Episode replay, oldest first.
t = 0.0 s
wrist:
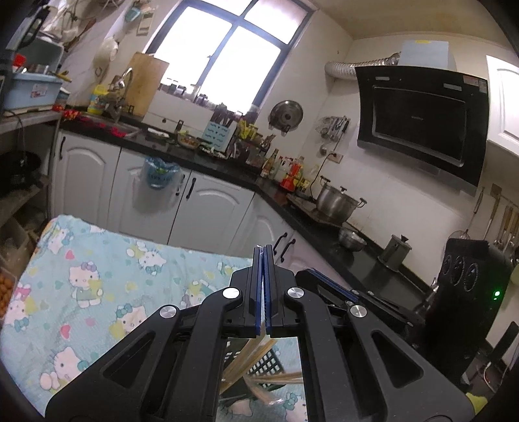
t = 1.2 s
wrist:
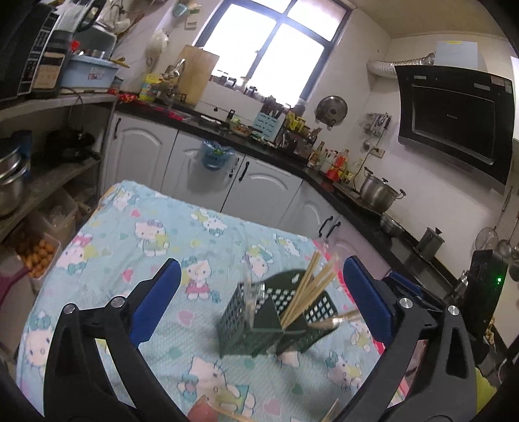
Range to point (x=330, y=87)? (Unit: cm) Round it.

151 cm

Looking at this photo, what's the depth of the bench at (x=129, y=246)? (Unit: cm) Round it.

35 cm

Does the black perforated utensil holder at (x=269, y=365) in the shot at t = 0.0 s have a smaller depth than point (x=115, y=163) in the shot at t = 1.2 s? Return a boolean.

true

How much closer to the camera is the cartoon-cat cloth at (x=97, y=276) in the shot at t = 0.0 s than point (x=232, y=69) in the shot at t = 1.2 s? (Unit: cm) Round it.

108 cm

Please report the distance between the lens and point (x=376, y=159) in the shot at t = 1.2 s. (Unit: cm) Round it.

138 cm

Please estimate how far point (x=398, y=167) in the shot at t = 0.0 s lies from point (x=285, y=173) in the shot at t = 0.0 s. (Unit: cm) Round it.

83 cm

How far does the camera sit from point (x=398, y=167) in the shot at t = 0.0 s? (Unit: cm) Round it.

102 cm

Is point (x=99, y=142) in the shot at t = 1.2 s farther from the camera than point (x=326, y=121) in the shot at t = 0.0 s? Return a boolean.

false

